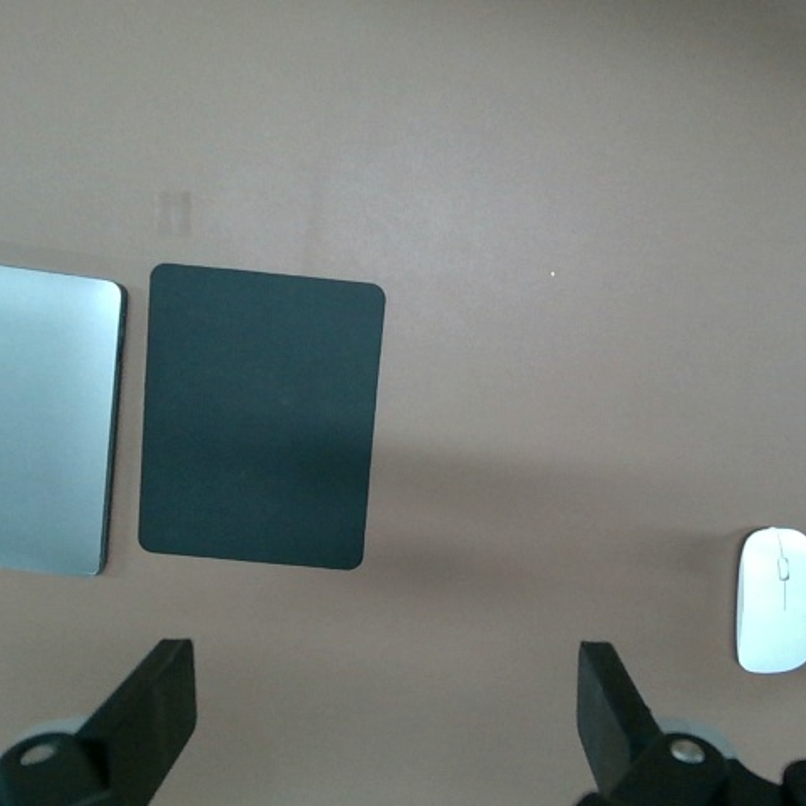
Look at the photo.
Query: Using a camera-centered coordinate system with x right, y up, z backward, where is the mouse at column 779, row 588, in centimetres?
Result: 25.5, -12.9, -46.9
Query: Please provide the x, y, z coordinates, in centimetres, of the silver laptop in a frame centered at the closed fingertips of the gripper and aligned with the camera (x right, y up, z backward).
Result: -27.8, 9.9, -27.5
